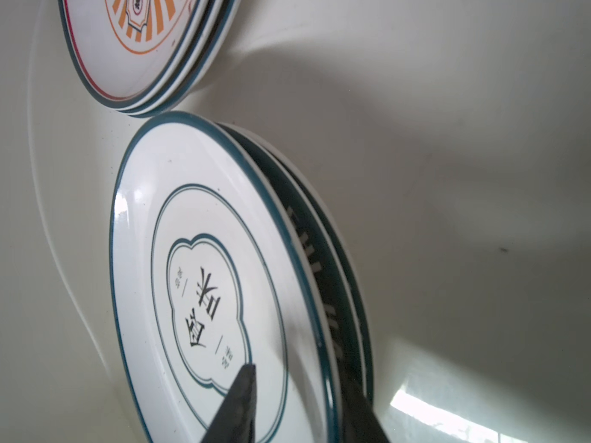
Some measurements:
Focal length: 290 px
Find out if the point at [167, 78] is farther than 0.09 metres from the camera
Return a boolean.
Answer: True
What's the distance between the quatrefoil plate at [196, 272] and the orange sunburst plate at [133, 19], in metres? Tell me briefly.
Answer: approx 0.146 metres
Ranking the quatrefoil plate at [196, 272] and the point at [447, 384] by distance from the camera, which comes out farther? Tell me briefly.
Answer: The quatrefoil plate at [196, 272] is the farther one.
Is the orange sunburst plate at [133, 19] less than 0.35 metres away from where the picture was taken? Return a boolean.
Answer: True
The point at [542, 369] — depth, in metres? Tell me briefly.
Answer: Its depth is about 0.086 metres.
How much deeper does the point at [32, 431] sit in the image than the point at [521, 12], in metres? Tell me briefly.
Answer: 0.134 metres, approximately.
